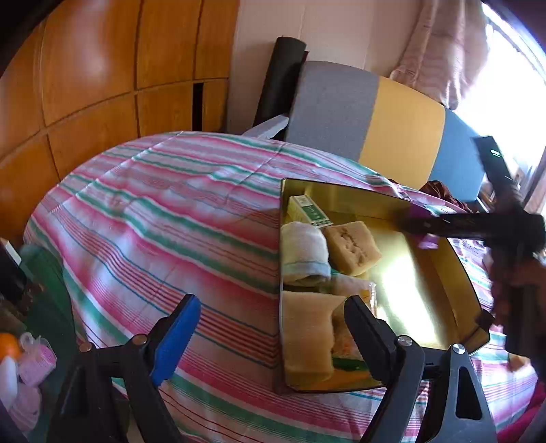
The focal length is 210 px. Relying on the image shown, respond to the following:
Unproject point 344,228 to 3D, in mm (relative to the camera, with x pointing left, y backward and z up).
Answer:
(-94, -260, 13)

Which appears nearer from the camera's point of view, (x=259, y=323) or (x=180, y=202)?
(x=259, y=323)

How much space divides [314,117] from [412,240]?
0.796m

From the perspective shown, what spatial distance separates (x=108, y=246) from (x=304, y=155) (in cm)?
44.7

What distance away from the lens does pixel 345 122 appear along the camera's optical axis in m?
0.823

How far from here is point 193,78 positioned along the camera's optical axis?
30.23 inches

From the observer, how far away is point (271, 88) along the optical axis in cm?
88.7

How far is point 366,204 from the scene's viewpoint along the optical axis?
0.328 metres

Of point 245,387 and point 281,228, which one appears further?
point 281,228

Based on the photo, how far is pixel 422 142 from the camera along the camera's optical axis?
28.67 inches

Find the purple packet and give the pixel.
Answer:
(423, 212)

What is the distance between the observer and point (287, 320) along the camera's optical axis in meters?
0.150

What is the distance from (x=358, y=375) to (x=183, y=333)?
0.169 metres

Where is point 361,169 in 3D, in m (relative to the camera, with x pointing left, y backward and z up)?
(-0.229, -0.475, 0.174)

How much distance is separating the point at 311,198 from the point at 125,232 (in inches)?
11.36

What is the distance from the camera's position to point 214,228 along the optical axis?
28.4cm

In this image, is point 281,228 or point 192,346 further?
point 281,228

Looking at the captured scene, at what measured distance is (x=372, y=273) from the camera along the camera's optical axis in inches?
10.02
